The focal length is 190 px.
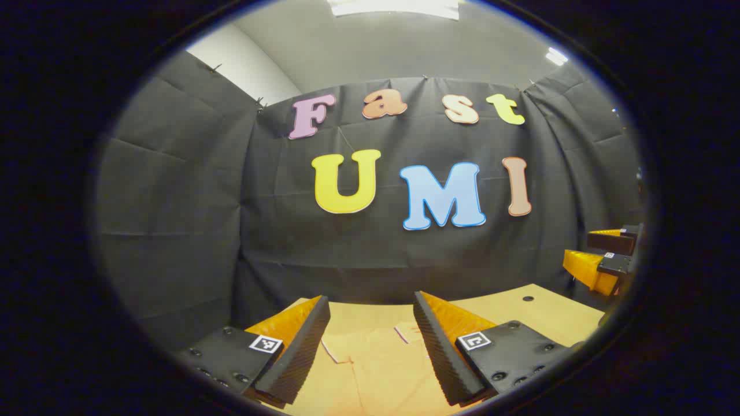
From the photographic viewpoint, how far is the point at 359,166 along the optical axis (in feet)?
3.051

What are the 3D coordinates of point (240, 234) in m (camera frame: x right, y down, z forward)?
(-0.821, 0.148, 0.964)

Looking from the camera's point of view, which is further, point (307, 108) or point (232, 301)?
point (307, 108)

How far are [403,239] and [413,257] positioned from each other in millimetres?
105

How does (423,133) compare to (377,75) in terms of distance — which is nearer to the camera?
(423,133)

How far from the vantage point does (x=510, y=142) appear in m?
0.805

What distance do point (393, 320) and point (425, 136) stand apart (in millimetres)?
1033

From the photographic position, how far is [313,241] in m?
0.899

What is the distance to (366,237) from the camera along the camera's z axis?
2.844ft

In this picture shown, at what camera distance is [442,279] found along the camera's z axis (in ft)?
2.516

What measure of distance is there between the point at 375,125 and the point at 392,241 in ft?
2.452

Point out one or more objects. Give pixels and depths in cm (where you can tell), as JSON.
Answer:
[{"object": "table", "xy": [543, 315]}, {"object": "black cloth wall", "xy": [358, 254], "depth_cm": 85.9}, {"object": "pale orange shirt", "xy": [370, 370]}]

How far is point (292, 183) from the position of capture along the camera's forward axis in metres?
0.964

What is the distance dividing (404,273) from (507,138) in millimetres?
1086

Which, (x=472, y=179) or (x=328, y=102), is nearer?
(x=472, y=179)

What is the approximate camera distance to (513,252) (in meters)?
0.717

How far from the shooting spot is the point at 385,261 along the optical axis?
2.730ft

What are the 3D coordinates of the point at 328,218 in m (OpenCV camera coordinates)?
(-0.207, 0.028, 0.907)
